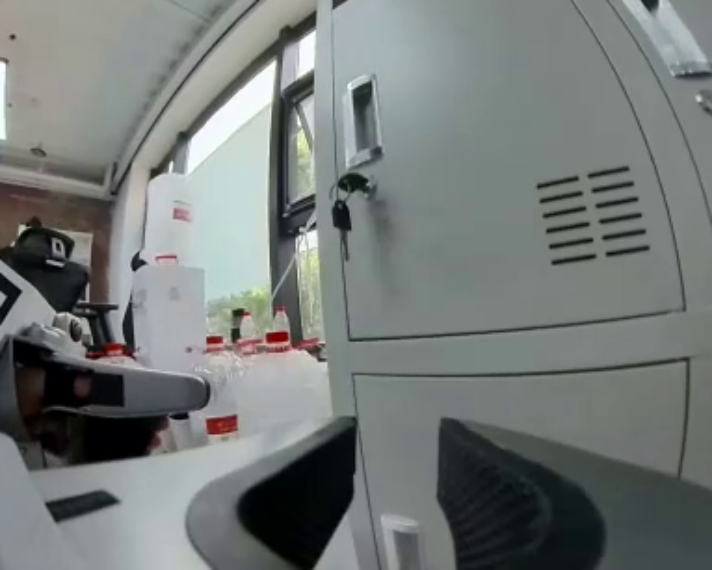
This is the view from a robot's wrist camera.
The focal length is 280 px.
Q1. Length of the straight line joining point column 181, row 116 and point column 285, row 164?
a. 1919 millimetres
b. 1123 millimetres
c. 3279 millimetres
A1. a

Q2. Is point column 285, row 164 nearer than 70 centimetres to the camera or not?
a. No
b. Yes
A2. a

